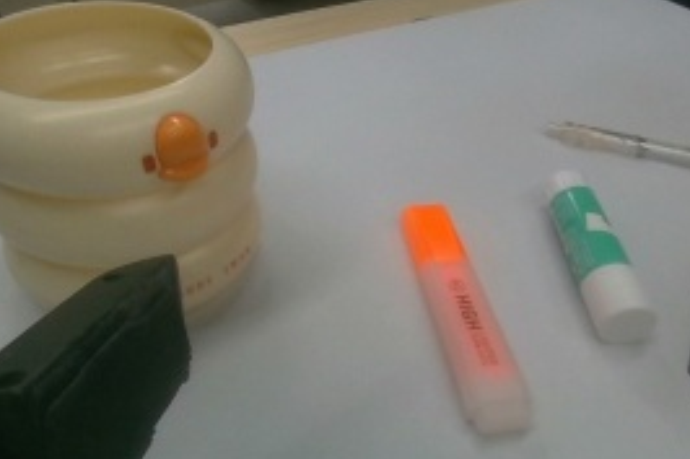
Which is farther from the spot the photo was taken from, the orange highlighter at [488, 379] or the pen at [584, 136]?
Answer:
pen
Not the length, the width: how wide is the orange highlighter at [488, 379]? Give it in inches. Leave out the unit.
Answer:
0.9
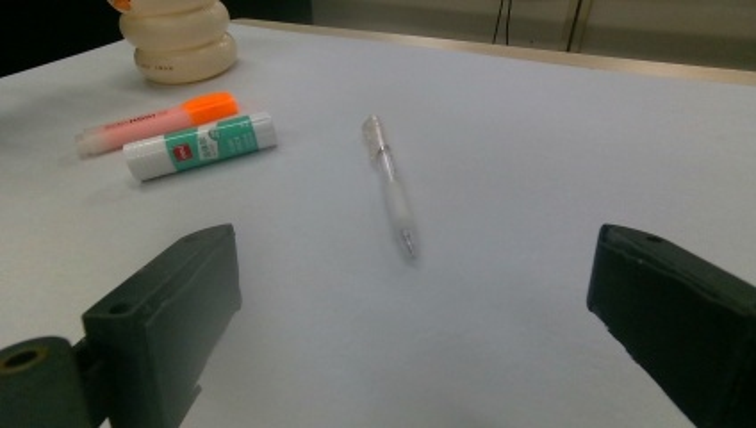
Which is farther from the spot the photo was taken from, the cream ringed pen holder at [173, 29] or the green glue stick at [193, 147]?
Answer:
cream ringed pen holder
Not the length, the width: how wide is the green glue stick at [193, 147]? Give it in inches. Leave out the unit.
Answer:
1.0
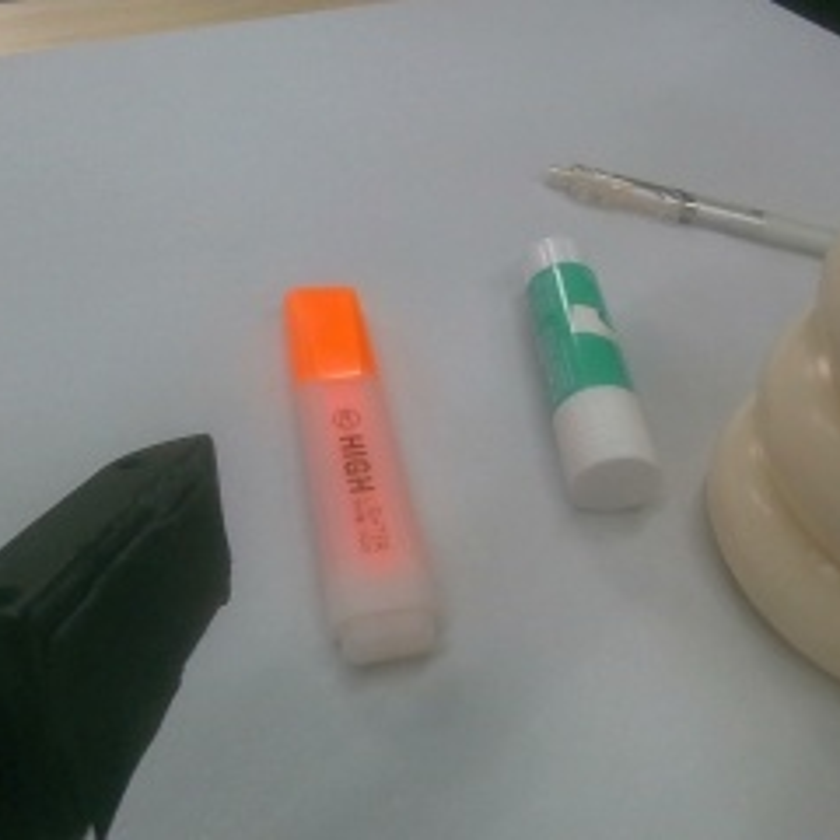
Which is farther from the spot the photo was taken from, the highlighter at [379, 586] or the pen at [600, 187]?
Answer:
pen
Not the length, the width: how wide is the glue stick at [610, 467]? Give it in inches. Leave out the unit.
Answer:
0.9
